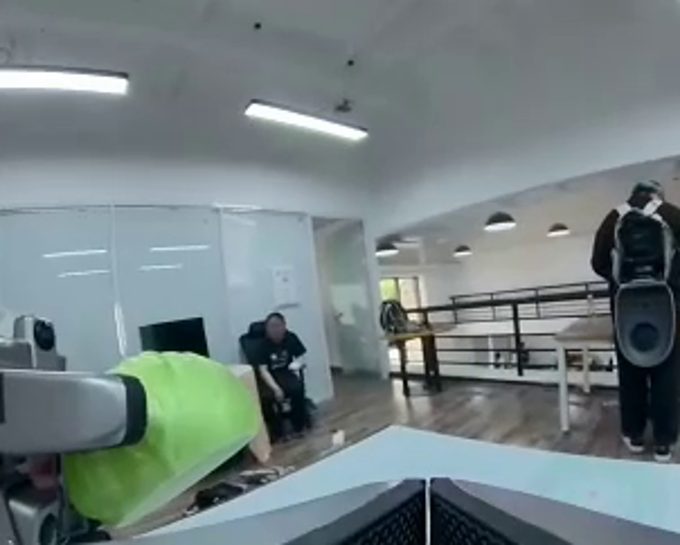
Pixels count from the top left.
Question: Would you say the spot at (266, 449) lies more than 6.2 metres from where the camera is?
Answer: No.

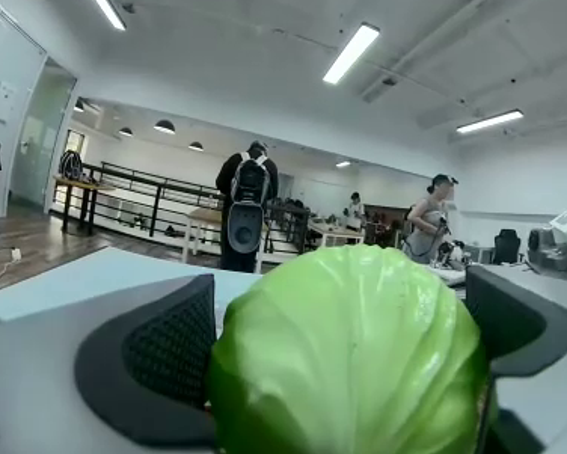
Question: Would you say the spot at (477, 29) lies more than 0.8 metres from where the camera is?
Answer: Yes.

